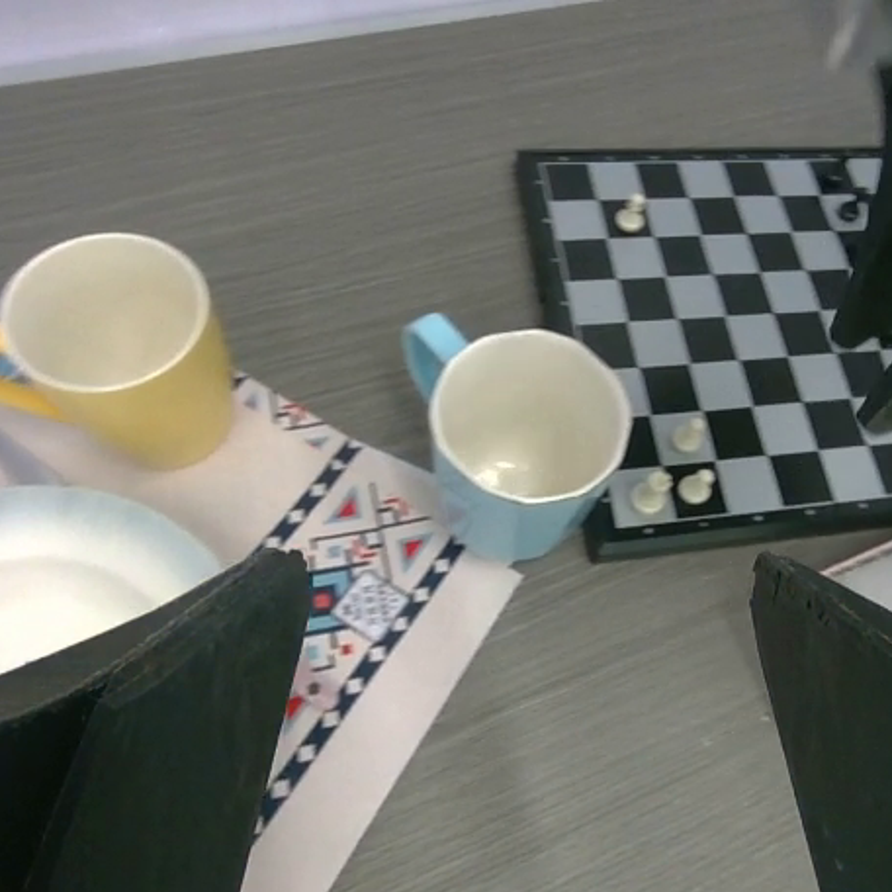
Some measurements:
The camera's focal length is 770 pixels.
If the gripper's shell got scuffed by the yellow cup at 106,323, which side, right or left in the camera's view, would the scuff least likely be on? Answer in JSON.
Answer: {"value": "right"}
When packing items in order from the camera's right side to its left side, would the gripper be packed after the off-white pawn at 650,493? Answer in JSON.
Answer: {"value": "yes"}
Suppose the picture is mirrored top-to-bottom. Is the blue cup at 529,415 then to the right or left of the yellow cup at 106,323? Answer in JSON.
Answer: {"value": "right"}
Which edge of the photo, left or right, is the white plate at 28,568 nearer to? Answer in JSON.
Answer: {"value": "left"}
